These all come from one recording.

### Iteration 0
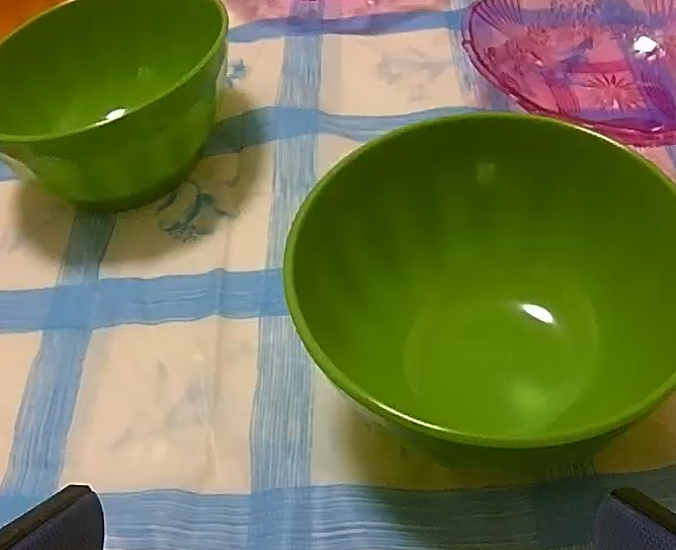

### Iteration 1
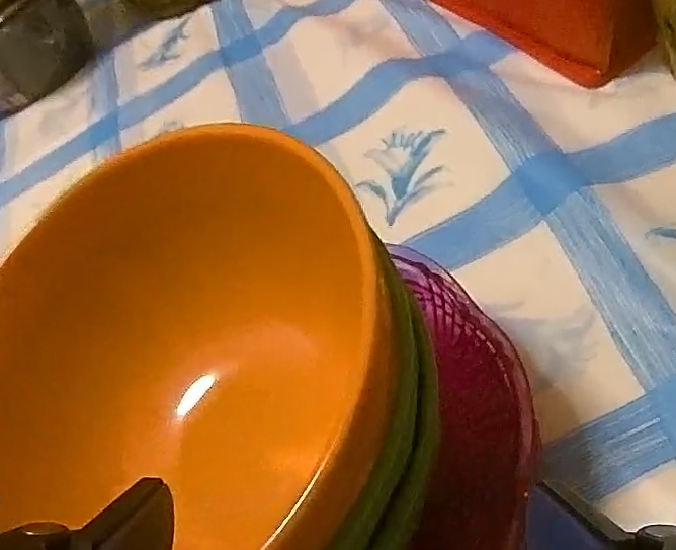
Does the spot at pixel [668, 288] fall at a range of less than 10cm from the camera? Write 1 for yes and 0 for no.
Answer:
0
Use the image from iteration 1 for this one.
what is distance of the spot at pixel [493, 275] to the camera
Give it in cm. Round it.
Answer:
Somewhere near 31cm.
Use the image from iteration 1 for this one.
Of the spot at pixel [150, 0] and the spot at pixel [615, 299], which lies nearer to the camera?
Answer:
Looks like the spot at pixel [615, 299].
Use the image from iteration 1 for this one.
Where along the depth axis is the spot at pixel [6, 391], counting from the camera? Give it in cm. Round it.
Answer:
The depth is 22cm.
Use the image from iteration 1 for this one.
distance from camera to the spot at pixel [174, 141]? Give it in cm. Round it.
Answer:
I'd estimate 22cm.
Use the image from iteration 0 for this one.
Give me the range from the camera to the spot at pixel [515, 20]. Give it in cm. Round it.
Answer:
The camera is 44cm from the spot at pixel [515, 20].
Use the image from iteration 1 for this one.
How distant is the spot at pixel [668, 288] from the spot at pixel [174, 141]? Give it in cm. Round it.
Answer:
Estimated: 19cm.
